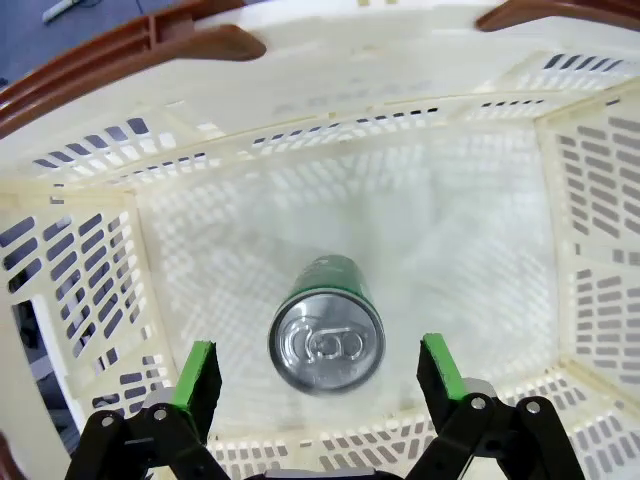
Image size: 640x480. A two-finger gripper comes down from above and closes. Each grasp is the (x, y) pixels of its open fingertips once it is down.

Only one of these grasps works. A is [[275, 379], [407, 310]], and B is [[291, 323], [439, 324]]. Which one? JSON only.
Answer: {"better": "A", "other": "finger_hits_object"}

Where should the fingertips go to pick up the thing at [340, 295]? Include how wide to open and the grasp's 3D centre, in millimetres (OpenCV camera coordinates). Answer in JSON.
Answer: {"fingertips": [[256, 322], [396, 323]], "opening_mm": 74, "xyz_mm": [4, 40, 185]}

